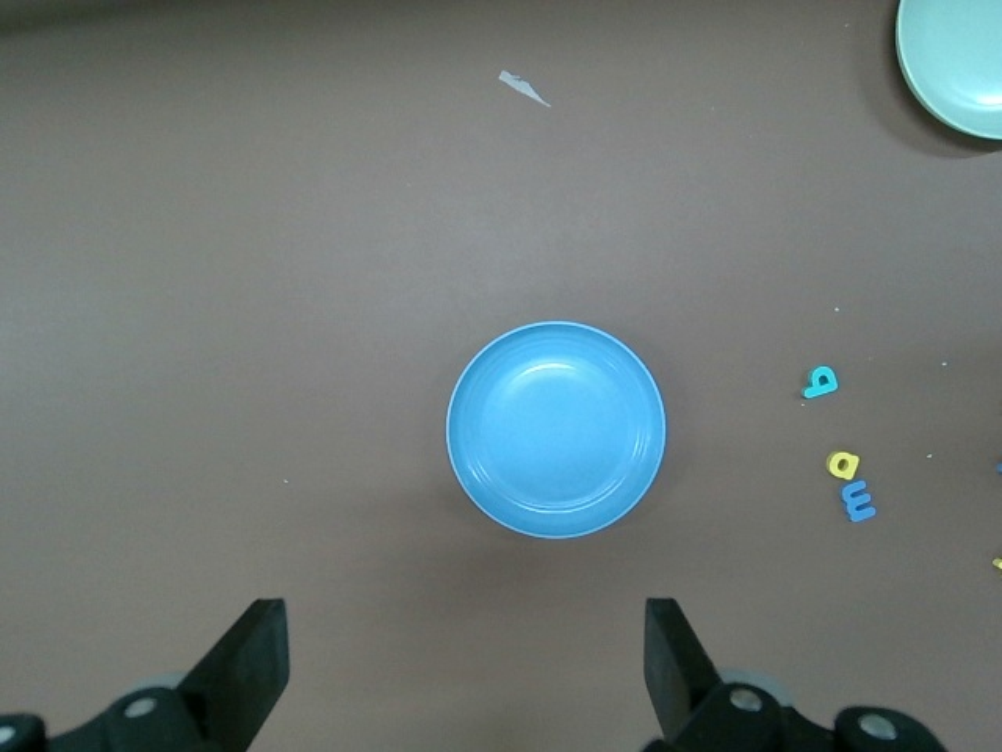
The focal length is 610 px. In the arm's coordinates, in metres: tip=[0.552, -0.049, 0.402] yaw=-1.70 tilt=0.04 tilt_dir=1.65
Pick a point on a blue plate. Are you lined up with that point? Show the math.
Blue plate: at (555, 430)
Going straight down, the gripper lands at: (511, 408)
Error right in the picture ≈ 0.040 m
Error up in the picture ≈ -0.020 m
Picture right, in the arm's axes = (cos(yaw), sin(yaw)) = (cos(-1.70), sin(-1.70)) = (-0.129, -0.992)
Picture up, in the arm's axes = (-sin(yaw), cos(yaw)) = (0.992, -0.129)
Move = error right · picture right + error up · picture up = 0.040 · (-0.129, -0.992) + (-0.020) · (0.992, -0.129) = (-0.025, -0.037) m
New position = tip + move = (0.552, -0.049) + (-0.025, -0.037) = (0.527, -0.086) m
Distance to move = √((-0.025)² + (-0.037)²) = 0.045 m
Lined up (within 0.02 m)? 0.045 ≥ 0.02, so no
